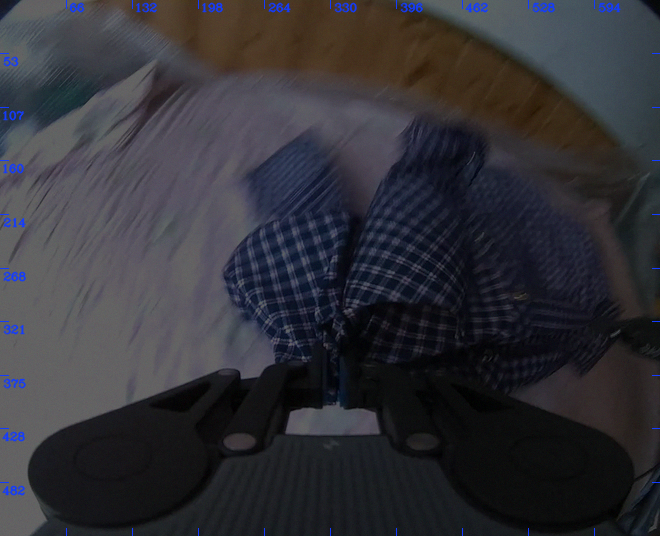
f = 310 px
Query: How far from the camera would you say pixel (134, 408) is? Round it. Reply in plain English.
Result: Around 0.06m.
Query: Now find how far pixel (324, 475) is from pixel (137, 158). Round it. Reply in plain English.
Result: About 0.38m, straight-line.
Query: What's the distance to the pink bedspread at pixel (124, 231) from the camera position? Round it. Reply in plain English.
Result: Somewhere near 0.24m.
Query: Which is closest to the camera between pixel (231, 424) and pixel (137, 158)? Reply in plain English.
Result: Pixel (231, 424), by the look of it.
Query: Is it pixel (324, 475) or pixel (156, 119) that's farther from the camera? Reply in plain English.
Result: pixel (156, 119)
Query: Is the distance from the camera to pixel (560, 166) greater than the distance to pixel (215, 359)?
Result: Yep.
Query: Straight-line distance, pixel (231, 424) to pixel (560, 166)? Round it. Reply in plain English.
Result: Around 0.78m, point to point.
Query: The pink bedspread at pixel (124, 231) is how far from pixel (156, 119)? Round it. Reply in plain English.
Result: It comes to 0.21m.
